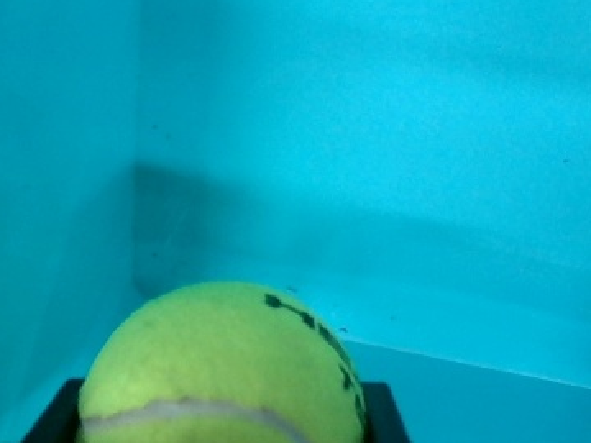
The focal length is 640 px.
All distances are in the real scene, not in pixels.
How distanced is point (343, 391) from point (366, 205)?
87 mm

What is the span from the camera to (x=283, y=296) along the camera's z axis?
0.15 m

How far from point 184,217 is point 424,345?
3.95 inches

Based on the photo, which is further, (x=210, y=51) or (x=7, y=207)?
(x=210, y=51)

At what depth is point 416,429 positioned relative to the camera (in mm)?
215

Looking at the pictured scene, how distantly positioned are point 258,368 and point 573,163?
124 mm

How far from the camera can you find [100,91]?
17.2 cm

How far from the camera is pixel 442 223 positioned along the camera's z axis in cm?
21.4

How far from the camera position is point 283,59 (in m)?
0.19

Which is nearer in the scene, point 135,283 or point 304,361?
point 304,361

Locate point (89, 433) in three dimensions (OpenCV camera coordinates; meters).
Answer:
(-0.042, 0.043, 0.131)

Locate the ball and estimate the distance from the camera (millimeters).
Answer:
(220, 424), 125 millimeters

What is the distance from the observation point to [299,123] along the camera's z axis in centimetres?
20.0

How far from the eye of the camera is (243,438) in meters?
0.12

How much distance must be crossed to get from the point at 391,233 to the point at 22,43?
133mm

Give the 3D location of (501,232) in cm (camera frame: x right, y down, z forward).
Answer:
(6.8, 0.3, 21.3)

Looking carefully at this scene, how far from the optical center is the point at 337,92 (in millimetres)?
193

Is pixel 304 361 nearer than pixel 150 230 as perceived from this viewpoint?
Yes
